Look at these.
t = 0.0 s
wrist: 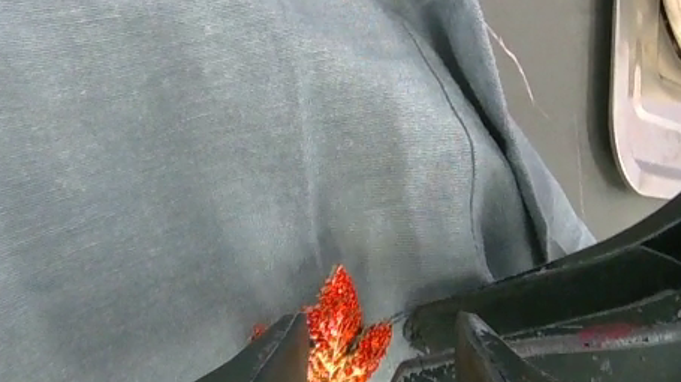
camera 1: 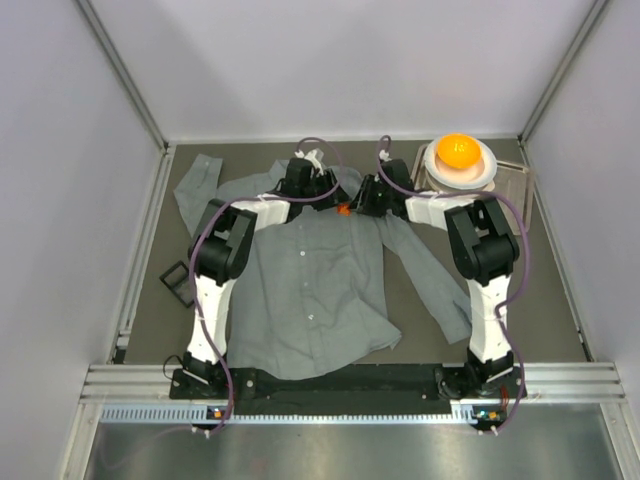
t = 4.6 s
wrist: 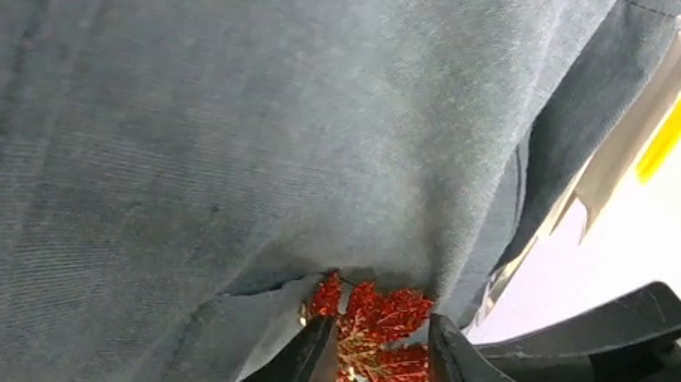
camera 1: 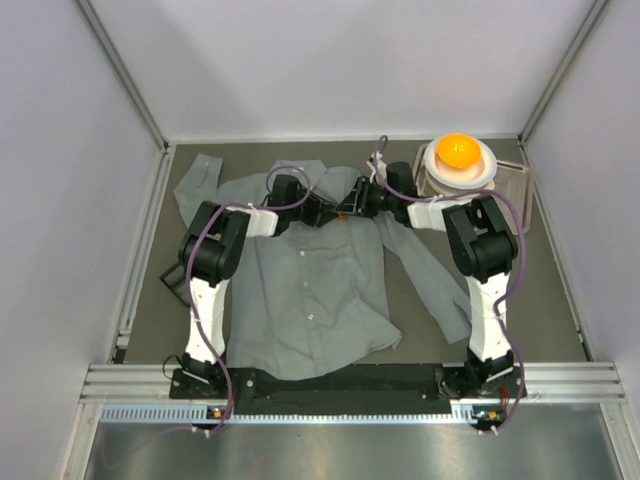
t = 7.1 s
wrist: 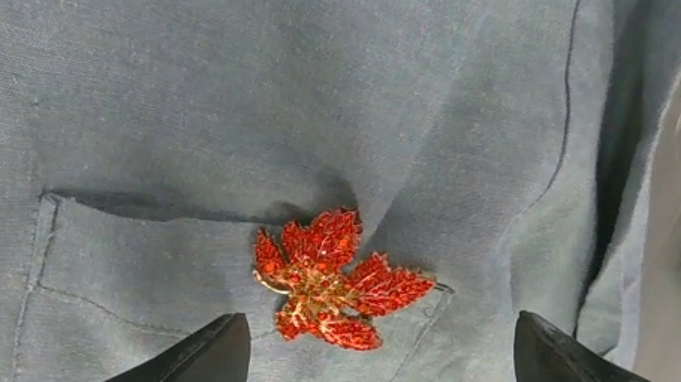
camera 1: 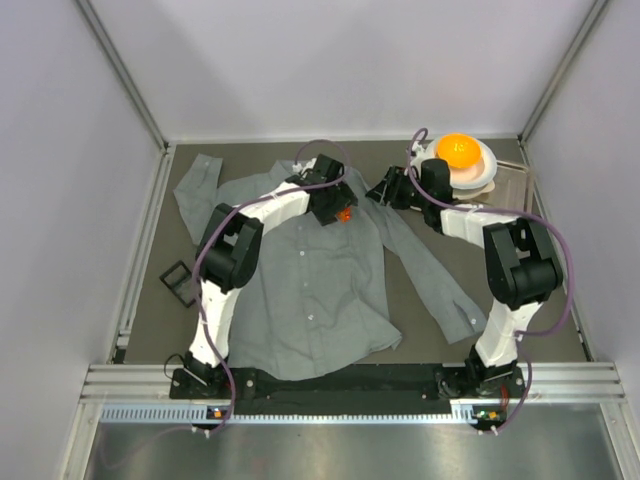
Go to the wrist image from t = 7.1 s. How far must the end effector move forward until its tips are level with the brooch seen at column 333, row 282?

~1.2 cm.

